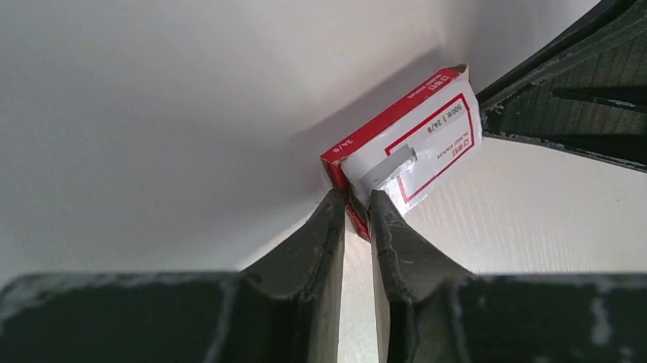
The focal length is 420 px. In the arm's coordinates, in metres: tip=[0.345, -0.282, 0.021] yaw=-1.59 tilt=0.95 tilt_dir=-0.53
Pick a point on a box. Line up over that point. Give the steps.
Box: at (394, 157)
Going straight down, the gripper lands at: (338, 194)
Gap right in the image ≈ 0.014 m
Gap up in the image ≈ 0.014 m
Image right, in the arm's axes = (cos(yaw), sin(yaw)) = (cos(-1.59), sin(-1.59)) = (-0.019, -1.000)
Image up, in the arm's axes = (-sin(yaw), cos(yaw)) = (1.000, -0.019)
Move = gap right * image right + gap up * image up = 0.014 * (-0.019, -1.000) + 0.014 * (1.000, -0.019) = (0.014, -0.014) m
Target = tip + move = (0.345, -0.282) + (0.014, -0.014) = (0.359, -0.296) m
Length of the move = sqrt(0.014^2 + (-0.014)^2) = 0.01980 m
Lined up already (within 0.02 m)? 0.01980 < 0.02, so yes
